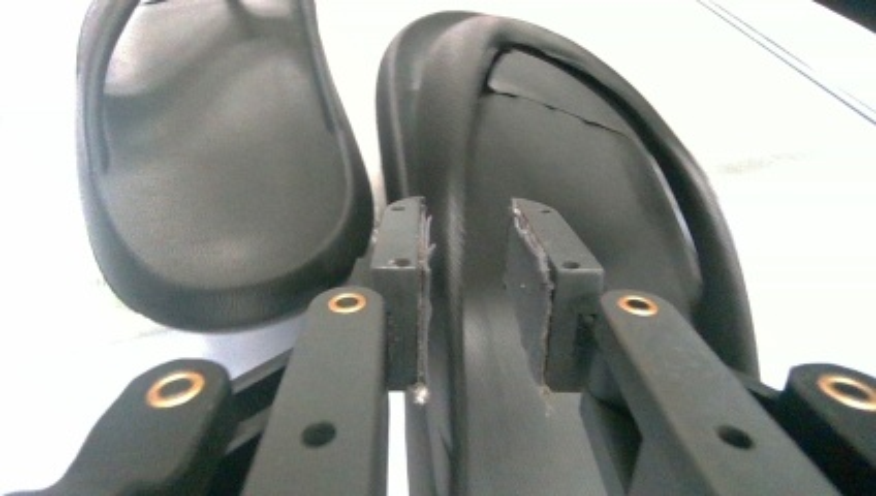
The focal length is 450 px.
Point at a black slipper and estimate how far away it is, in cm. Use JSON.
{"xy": [224, 180], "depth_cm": 15.2}
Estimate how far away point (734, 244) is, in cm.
20.0
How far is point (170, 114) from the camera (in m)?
0.170
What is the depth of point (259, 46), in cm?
20.7
